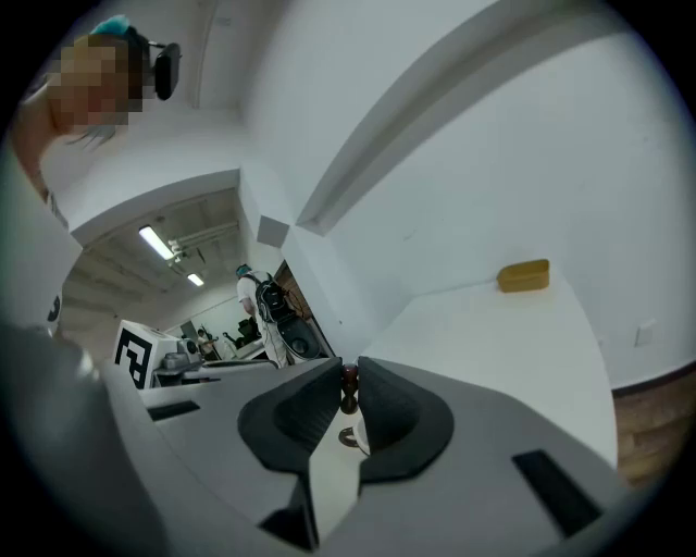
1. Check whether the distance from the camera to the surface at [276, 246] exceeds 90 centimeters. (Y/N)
Y
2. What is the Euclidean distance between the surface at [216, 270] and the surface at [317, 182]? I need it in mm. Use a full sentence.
A straight line from the surface at [216, 270] to the surface at [317, 182] would be 6230 millimeters long.
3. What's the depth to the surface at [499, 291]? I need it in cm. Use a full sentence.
Looking through the camera, the surface at [499, 291] is about 42.7 centimeters away.
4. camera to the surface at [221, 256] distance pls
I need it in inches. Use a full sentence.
Seen from the camera, the surface at [221, 256] lies at a depth of 168.2 inches.
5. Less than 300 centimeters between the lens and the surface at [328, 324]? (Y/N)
Y
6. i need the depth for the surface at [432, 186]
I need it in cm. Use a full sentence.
The surface at [432, 186] appears at a camera distance of 54.2 centimeters.
